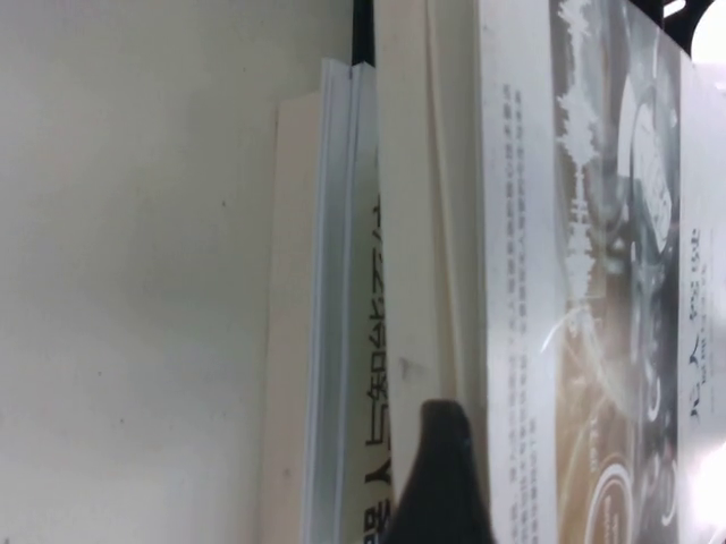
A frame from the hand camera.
Operator: Of the spot at pixel 81,416 and the spot at pixel 280,129, which one is farther from the camera? Reply in plain English.
Robot: Farther: the spot at pixel 280,129
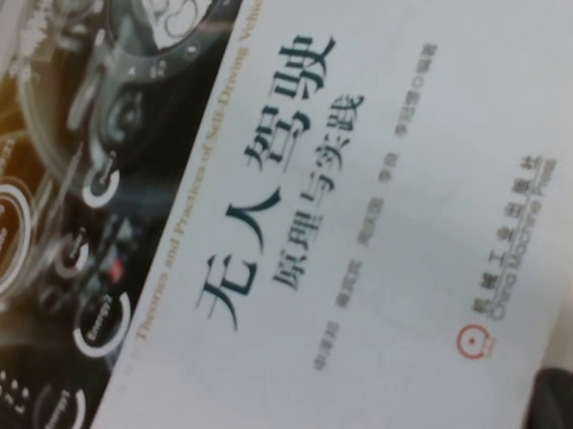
Operator: Of the spot at pixel 555,412 and the spot at pixel 55,258, which one is farther from the camera? Reply in plain English.
Robot: Farther: the spot at pixel 55,258
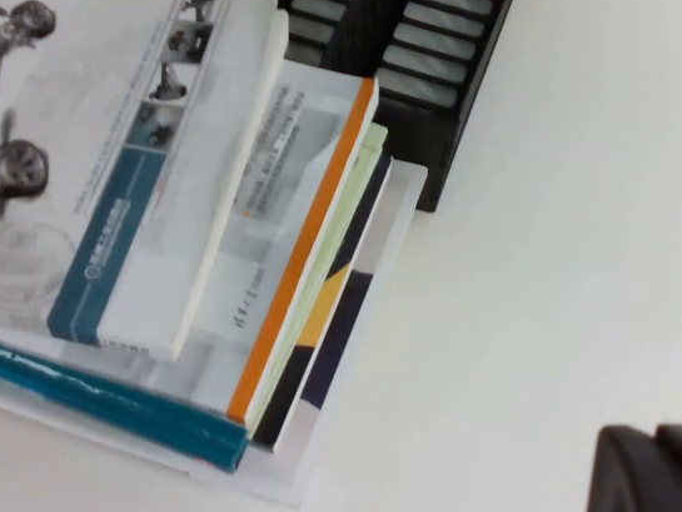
Operator: Of the spot at pixel 274,35 and the spot at pixel 424,142, which one is farther from the camera? Reply in plain English.
Robot: Farther: the spot at pixel 424,142
